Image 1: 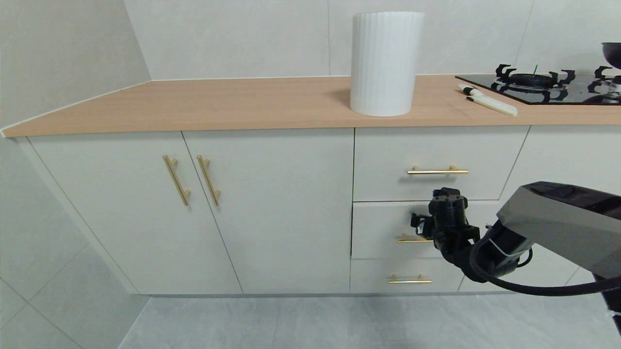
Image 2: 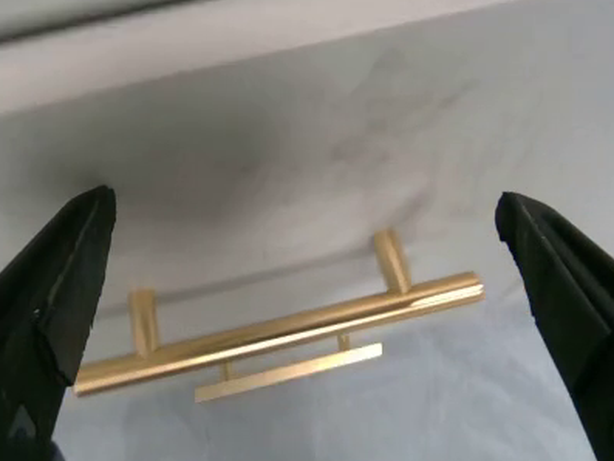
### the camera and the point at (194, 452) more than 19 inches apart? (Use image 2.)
yes

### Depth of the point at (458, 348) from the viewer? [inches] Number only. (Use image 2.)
25.5

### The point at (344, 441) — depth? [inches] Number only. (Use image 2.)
24.2

